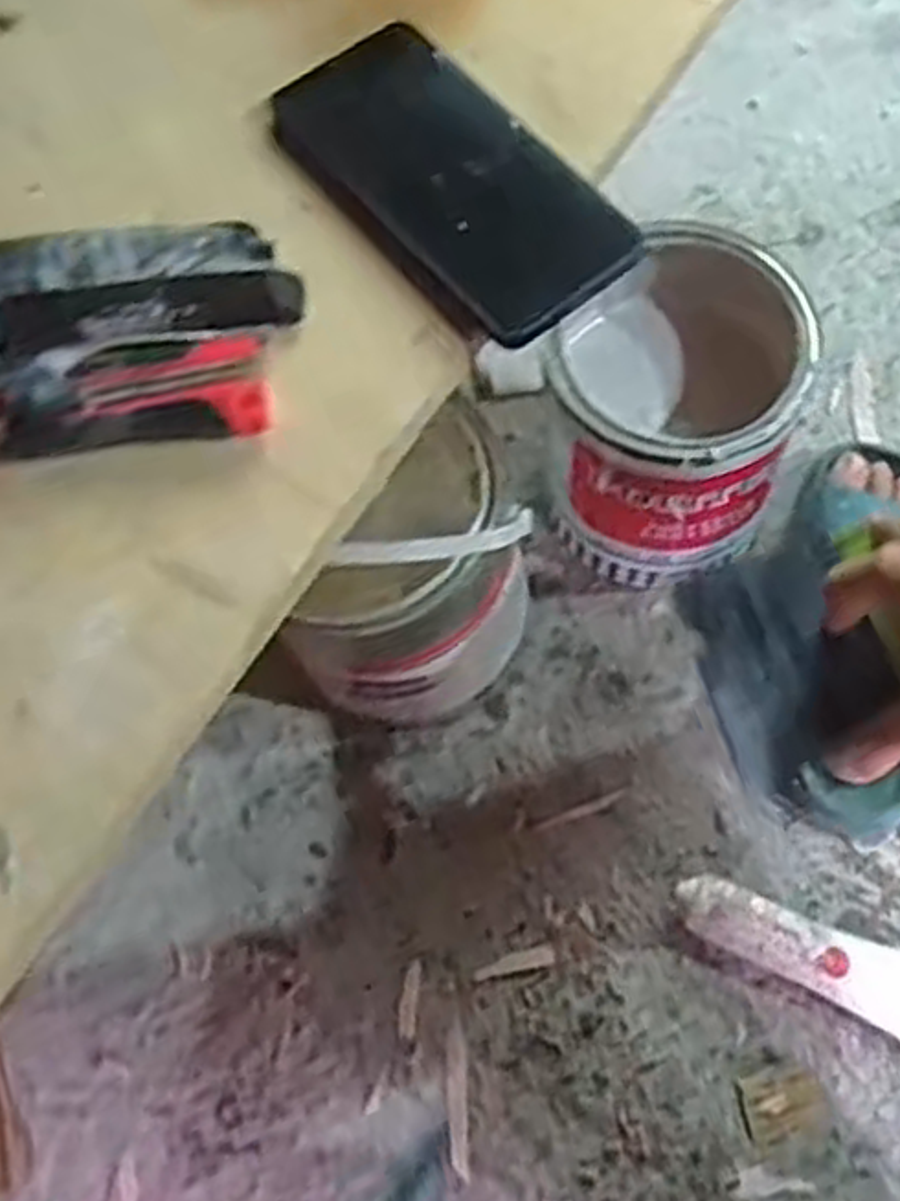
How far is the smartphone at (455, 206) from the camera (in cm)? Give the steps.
Edge pixels: (326, 61), (576, 310)
Physical size across the view ≈ 14.9 cm
Apparent size = √((576 − 326)² + (310 − 61)²) = 353 px
Focal length ≈ 1220 px
Distance = focal length × physical size / apparent size = 1220 × 14.9 / 353 = 51.5 cm
